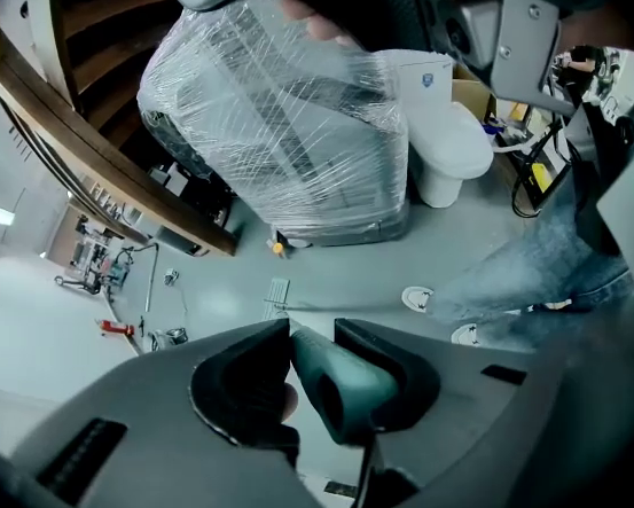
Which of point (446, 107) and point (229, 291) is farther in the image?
point (229, 291)

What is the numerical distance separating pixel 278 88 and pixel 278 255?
1.062 m

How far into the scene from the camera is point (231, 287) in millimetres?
1301

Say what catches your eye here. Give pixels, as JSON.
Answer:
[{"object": "grey-green grip", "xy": [339, 387]}]

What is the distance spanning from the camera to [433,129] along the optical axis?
0.607 meters

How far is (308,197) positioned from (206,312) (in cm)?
132.1

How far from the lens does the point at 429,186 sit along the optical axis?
35.61 inches

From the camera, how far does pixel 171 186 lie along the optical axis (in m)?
1.059

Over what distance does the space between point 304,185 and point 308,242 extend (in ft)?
1.796

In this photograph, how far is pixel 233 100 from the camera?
1.029 feet

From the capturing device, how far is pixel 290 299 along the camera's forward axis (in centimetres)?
111.4

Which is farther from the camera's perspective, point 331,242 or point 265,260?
point 265,260

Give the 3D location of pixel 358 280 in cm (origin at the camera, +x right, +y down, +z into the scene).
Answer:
(24.6, 15.9, 102.0)

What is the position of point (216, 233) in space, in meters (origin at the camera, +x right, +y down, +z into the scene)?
(-0.781, -0.150, 1.214)

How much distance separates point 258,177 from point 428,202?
103.5 cm

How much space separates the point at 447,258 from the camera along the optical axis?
0.881 meters

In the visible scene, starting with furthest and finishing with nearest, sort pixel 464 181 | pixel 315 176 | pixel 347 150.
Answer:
pixel 464 181
pixel 315 176
pixel 347 150

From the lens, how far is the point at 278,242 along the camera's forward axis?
1.187 m
